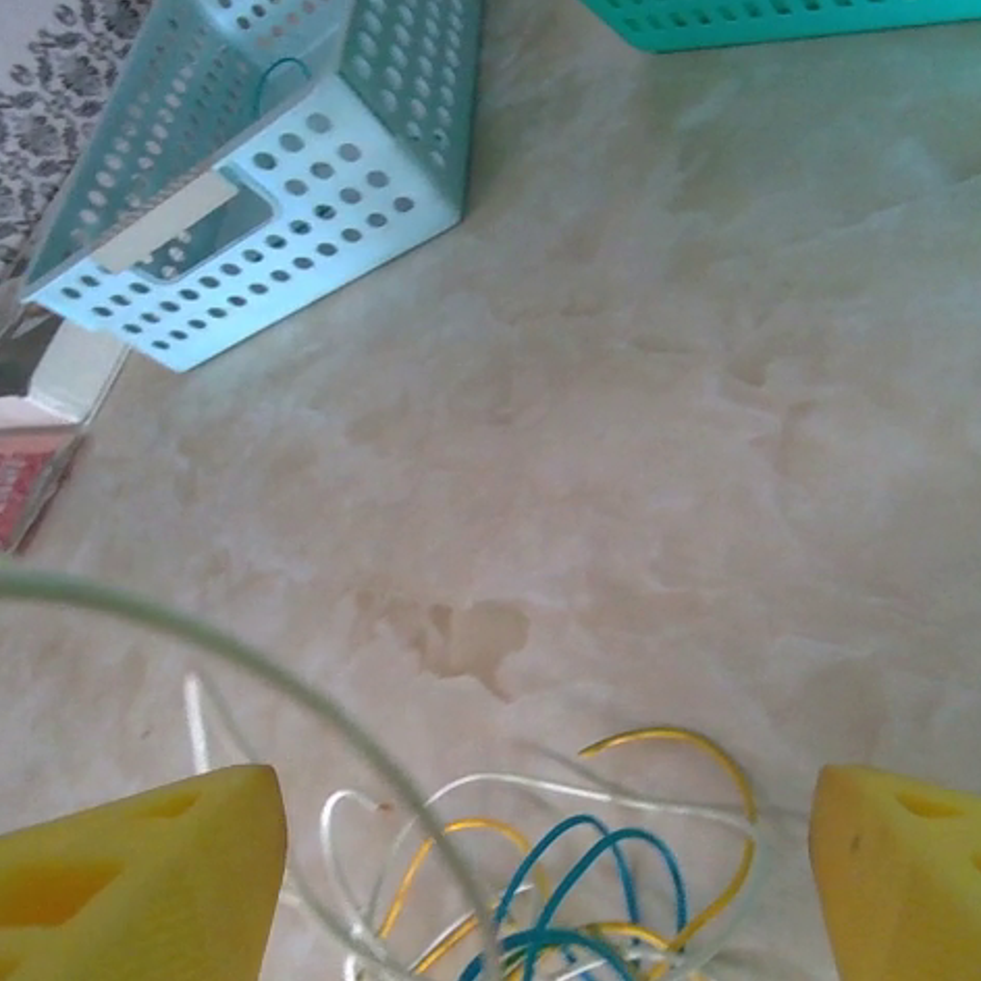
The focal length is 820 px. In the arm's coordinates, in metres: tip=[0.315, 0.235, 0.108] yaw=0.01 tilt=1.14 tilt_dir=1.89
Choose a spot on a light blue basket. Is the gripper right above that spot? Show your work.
Light blue basket: pixel (279, 148)
Where the gripper would land: (819, 905)
Error right in the image ≈ -0.125 m
Error up in the image ≈ 0.254 m
Image right, in the arm's axes = (cos(yaw), sin(yaw)) = (cos(0.01), sin(0.01)) = (1.000, 0.010)
Image up, in the arm's axes = (-sin(yaw), cos(yaw)) = (-0.010, 1.000)
Move = error right × image right + error up × image up = -0.125 × (1.000, 0.010) + 0.254 × (-0.010, 1.000) = (-0.128, 0.253) m
Goal = tip + move = (0.315, 0.235) + (-0.128, 0.253) = (0.187, 0.488) m
Length of the move = √((-0.128)² + 0.253²) = 0.284 m
Lined up (within 0.02 m)? 0.284 ≥ 0.02, so no
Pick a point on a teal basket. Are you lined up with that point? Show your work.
Teal basket: pixel (657, 21)
Where the gripper would land: (819, 905)
Error right in the image ≈ 0.007 m, ignoring height (the point only appears left of the landing spot because of the viewpoint)
Error up in the image ≈ 0.288 m
Image right, in the arm's axes = (cos(yaw), sin(yaw)) = (cos(0.01), sin(0.01)) = (1.000, 0.010)
Image up, in the arm's axes = (-sin(yaw), cos(yaw)) = (-0.010, 1.000)
Move = error right × image right + error up × image up = 0.007 × (1.000, 0.010) + 0.288 × (-0.010, 1.000) = (0.004, 0.288) m
Goal = tip + move = (0.315, 0.235) + (0.004, 0.288) = (0.319, 0.523) m
Length of the move = √(0.004² + 0.288²) = 0.288 m
Lined up (within 0.02 m)? 0.288 ≥ 0.02, so no
